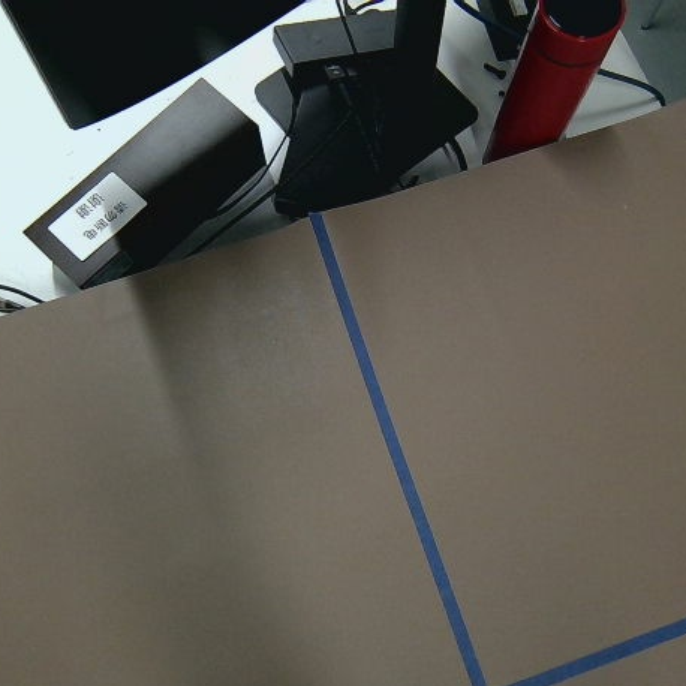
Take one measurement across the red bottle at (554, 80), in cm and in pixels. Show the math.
Physical size: about 5.8 cm
Edge pixels: (517, 67), (584, 91)
Apparent size = sqrt((584 - 517)^2 + (91 - 67)^2) = 71 px
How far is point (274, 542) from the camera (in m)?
0.525
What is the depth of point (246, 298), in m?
0.575
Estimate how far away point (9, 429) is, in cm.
54.9
